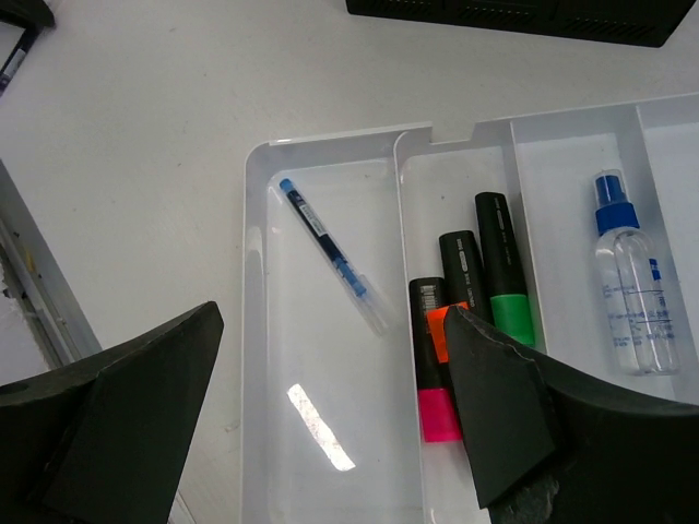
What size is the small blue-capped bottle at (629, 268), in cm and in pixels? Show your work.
Actual size: about 12.9 cm
Edges: (611, 171), (650, 374)
Size in the image = sqrt((650 - 611)^2 + (374 - 171)^2) = 207 px
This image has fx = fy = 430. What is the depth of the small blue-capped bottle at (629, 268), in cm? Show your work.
Depth = focal length * actual size / size in the image = 430 * 12.9 / 207 = 26.8 cm
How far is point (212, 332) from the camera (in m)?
0.142
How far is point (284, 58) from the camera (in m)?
0.373
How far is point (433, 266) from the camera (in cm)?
30.4
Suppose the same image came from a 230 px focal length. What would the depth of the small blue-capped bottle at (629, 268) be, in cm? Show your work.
Depth = focal length * actual size / size in the image = 230 * 12.9 / 207 = 14.3 cm
